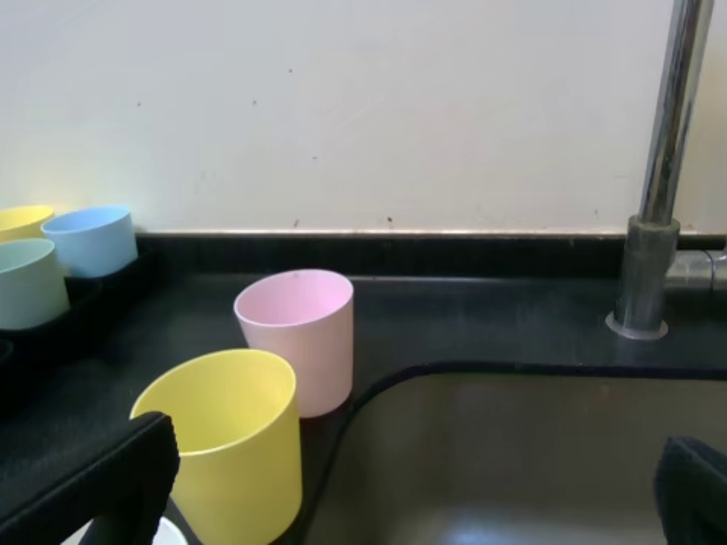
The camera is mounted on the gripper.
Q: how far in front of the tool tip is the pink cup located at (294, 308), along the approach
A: 22.5 cm
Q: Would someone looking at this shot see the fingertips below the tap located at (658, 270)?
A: yes
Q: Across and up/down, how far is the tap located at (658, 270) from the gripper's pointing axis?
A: right by 18.1 cm and down by 9.9 cm
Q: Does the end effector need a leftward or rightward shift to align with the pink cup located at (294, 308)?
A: left
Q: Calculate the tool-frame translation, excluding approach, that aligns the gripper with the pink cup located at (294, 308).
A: left by 9.0 cm and down by 10.8 cm
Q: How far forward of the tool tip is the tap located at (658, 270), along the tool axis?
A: 27.1 cm
